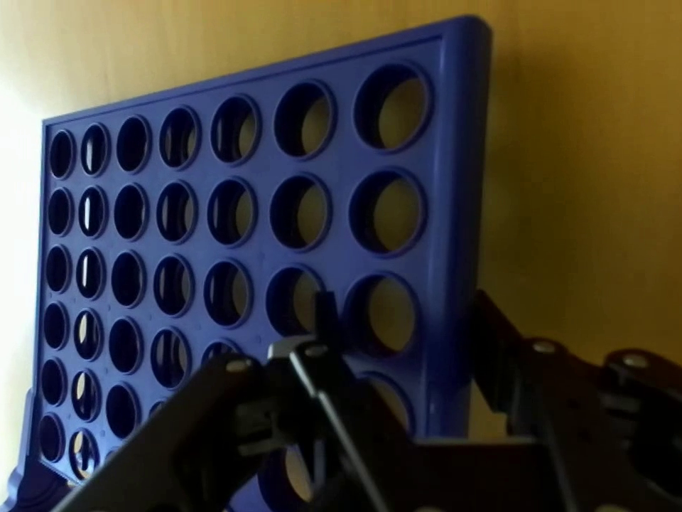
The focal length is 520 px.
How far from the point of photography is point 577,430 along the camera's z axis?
9.3 centimetres

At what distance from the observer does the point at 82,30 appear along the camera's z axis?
29.4 cm

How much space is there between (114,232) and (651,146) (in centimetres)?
20.5

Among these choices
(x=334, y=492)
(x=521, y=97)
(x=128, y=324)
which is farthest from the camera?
(x=128, y=324)

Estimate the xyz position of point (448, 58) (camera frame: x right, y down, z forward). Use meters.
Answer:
(0.029, -0.054, 0.145)

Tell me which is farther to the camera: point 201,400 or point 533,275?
point 533,275

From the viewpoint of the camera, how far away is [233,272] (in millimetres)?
202

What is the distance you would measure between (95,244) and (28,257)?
14.9cm

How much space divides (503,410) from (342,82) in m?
0.107

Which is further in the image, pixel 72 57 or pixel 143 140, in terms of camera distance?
pixel 72 57

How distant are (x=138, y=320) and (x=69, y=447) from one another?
3.11 inches

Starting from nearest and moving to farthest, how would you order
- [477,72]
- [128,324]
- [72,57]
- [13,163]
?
[477,72]
[128,324]
[72,57]
[13,163]

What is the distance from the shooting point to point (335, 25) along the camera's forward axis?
20.0 centimetres

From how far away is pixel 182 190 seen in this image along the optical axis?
0.697ft

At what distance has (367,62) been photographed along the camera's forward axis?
0.523ft

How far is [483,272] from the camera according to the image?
18.2 centimetres

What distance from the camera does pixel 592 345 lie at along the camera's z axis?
0.166 meters

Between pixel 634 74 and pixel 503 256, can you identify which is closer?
pixel 634 74

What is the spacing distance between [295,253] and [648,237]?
10.5 cm

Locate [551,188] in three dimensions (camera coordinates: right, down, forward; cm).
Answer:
(6.5, -2.1, 16.6)

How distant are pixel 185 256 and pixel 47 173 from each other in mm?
119

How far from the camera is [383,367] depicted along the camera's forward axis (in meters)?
0.153

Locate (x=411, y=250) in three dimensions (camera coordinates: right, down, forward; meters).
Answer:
(0.020, -0.002, 0.151)
